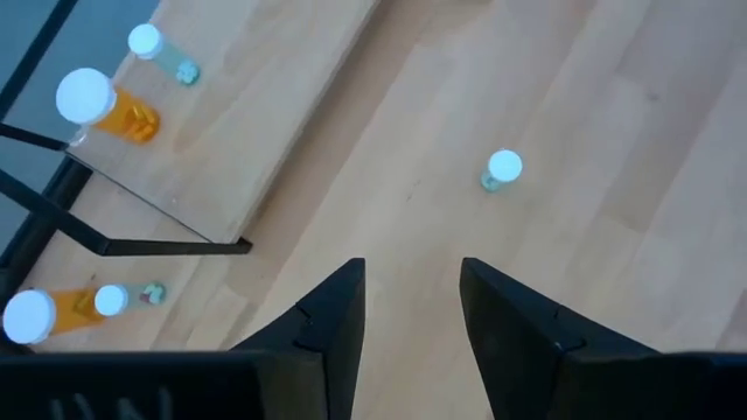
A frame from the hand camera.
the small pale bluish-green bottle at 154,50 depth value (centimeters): 30.6
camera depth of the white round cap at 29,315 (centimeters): 32.7
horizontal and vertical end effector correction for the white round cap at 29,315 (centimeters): left by 31.4, down by 13.9
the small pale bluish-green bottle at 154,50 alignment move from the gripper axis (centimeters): left by 19.3, up by 7.7
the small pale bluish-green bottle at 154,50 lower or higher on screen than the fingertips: higher
